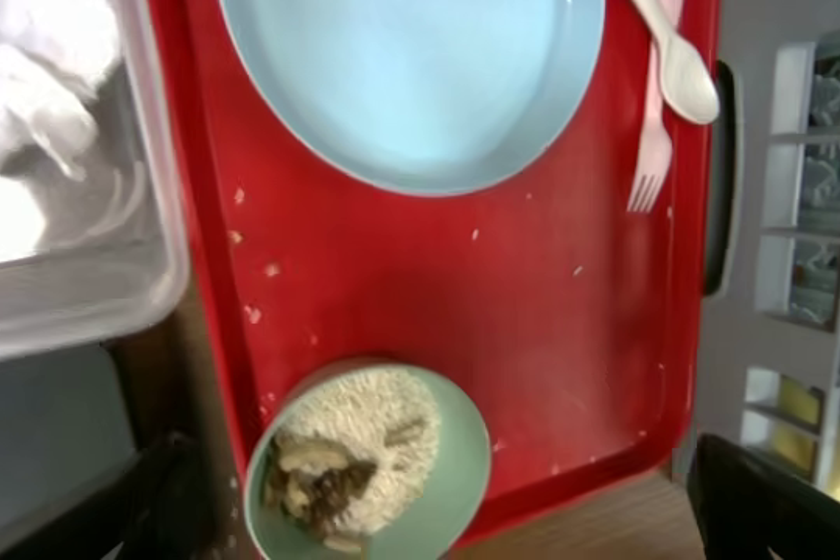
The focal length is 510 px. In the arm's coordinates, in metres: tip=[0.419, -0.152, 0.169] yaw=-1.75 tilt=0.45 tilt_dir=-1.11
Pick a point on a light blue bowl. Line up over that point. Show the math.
Light blue bowl: pixel (425, 87)
Where the gripper would land: (322, 282)
Gap right in the picture ≈ 0.053 m
Gap up in the picture ≈ 0.098 m
Picture right, in the arm's axes = (cos(yaw), sin(yaw)) = (cos(-1.75), sin(-1.75)) = (-0.178, -0.984)
Picture up, in the arm's axes = (-sin(yaw), cos(yaw)) = (0.984, -0.178)
Move = gap right × picture right + gap up × picture up = 0.053 × (-0.178, -0.984) + 0.098 × (0.984, -0.178) = (0.087, -0.070) m
Target = tip + move = (0.419, -0.152) + (0.087, -0.070) = (0.506, -0.222) m
Distance to move = √(0.087² + (-0.070)²) = 0.112 m
Lined up already (within 0.02 m)? 0.112 ≥ 0.02, so no
